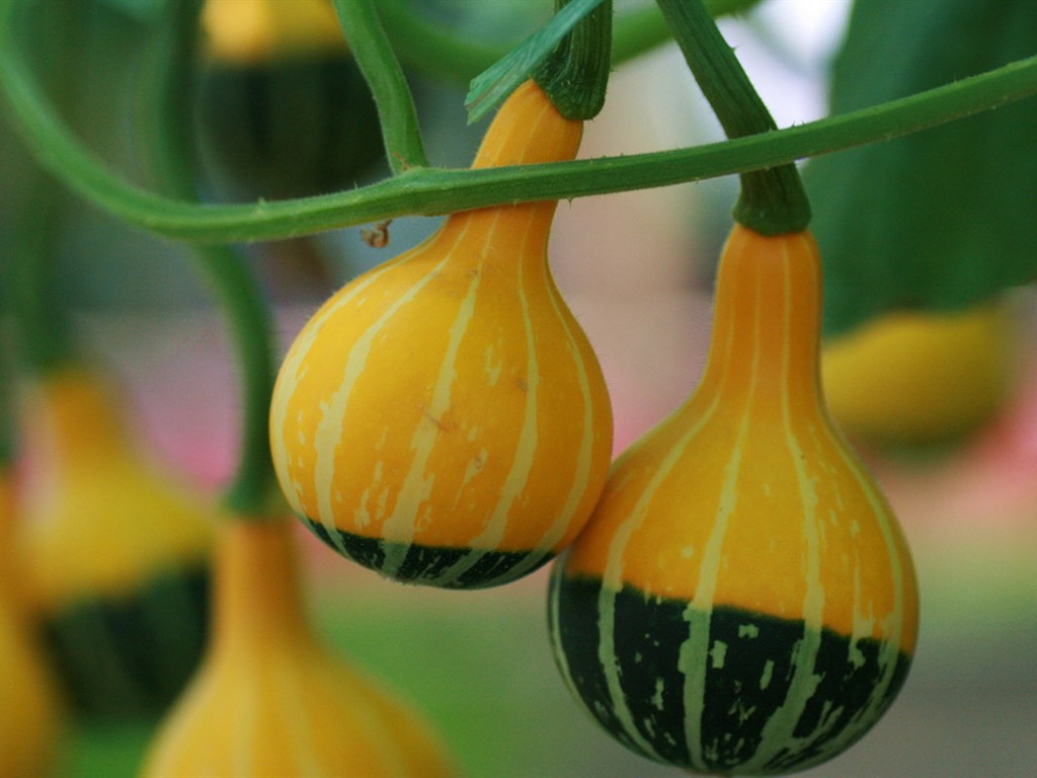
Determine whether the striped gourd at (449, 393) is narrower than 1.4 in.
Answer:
Nope.
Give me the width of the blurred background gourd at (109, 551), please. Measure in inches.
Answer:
2.5 in.
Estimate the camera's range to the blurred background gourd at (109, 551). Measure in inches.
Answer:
27.0 in.
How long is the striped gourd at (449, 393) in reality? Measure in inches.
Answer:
4.2 in.
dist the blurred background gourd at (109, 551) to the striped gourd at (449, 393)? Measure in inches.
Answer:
11.5 in.
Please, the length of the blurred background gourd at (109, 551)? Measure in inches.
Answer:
4.8 in.
